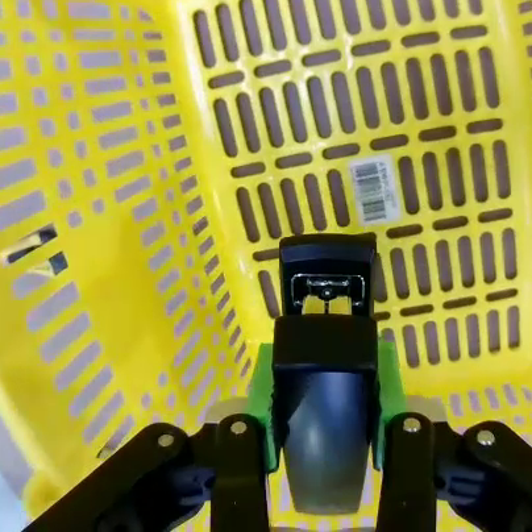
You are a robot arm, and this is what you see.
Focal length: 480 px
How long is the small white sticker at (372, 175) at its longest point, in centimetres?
3.8 cm
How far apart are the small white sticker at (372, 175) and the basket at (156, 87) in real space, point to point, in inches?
5.0 in
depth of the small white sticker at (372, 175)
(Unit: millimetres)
269 mm
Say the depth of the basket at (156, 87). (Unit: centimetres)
23.1 cm
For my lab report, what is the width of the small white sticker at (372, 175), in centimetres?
2.3 cm
